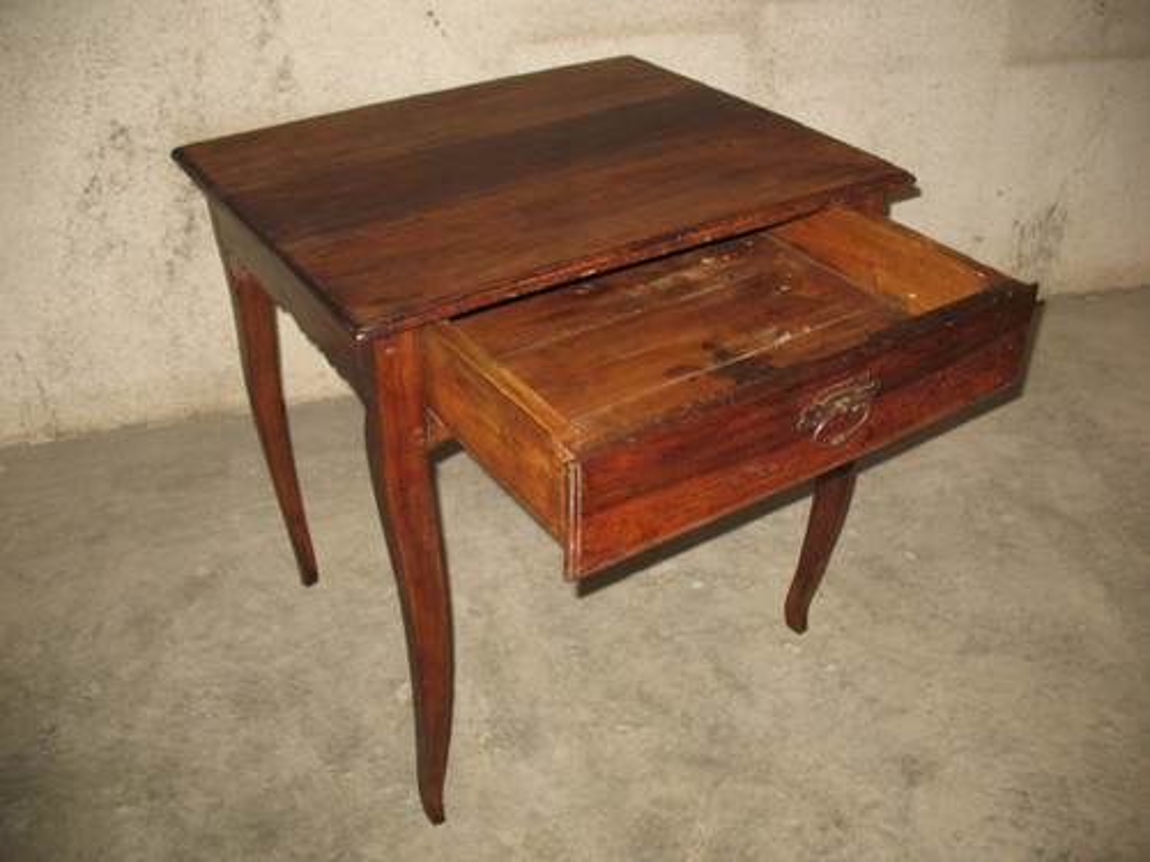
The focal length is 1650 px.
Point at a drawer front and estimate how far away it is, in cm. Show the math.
Position in the image: (792, 426)
Edge pixels: (566, 536), (1031, 311)
Apparent size = sqrt((1031 - 566)^2 + (536 - 311)^2) = 517 px
True size ≈ 56.0 cm
Distance from the camera = focal length * true size / apparent size = 1650 * 56.0 / 517 = 178.7 cm
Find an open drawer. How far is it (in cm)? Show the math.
Position in the image: (718, 373)
Edge pixels: (461, 437), (1031, 295)
Apparent size = sqrt((1031 - 461)^2 + (437 - 295)^2) = 587 px
True size ≈ 67.3 cm
Distance from the camera = focal length * true size / apparent size = 1650 * 67.3 / 587 = 189.2 cm
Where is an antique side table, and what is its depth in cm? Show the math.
Position in the image: (596, 313)
Edge pixels: (231, 286), (1024, 341)
Apparent size = sqrt((1024 - 231)^2 + (341 - 286)^2) = 795 px
True size ≈ 96.8 cm
Distance from the camera = focal length * true size / apparent size = 1650 * 96.8 / 795 = 200.9 cm
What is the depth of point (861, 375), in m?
1.798
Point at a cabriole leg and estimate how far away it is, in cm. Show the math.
Position in the image: (270, 405)
Edge pixels: (233, 260), (309, 585)
Apparent size = sqrt((309 - 233)^2 + (585 - 260)^2) = 334 px
True size ≈ 47.0 cm
Distance from the camera = focal length * true size / apparent size = 1650 * 47.0 / 334 = 232.2 cm
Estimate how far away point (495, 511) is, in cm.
276.5
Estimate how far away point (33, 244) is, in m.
2.652
